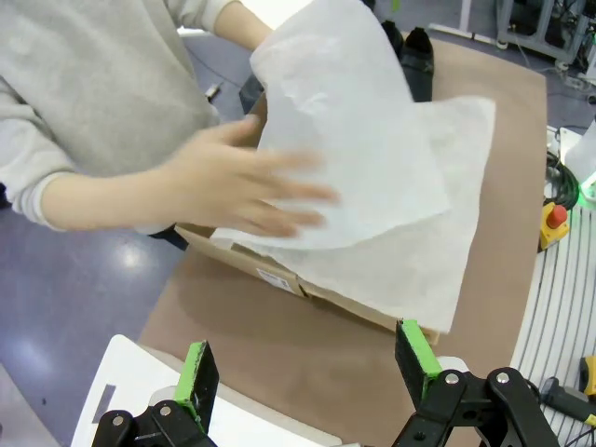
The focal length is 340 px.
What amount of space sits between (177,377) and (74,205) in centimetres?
24.6

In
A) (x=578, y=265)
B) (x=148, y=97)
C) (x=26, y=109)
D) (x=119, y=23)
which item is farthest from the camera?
(x=578, y=265)

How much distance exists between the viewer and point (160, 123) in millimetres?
564

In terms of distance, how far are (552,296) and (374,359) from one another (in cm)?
42.7

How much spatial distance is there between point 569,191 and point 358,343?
60.8 cm

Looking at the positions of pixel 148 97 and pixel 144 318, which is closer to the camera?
pixel 148 97

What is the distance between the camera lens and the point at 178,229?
0.506 meters

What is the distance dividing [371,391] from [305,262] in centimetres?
22.6

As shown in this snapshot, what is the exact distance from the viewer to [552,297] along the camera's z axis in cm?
55.7

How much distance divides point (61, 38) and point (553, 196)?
0.998m

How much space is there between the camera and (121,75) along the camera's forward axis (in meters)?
0.461

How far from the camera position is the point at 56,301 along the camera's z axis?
1.798 meters

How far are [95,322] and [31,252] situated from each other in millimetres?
1006

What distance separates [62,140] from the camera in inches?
17.17

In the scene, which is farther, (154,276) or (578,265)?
(154,276)

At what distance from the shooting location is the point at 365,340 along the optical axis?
0.496 meters

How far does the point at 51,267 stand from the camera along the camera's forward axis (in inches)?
75.58

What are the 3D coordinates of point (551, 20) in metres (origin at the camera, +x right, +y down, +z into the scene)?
(1.731, -1.429, 1.503)

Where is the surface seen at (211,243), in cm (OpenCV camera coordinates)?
(-12.4, 2.1, 47.4)

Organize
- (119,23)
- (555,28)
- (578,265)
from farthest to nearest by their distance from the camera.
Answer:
(555,28), (578,265), (119,23)

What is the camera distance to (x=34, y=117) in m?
0.369

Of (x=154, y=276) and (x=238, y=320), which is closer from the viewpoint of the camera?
(x=238, y=320)

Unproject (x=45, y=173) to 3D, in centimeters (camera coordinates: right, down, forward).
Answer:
(-33.0, -7.2, 35.0)
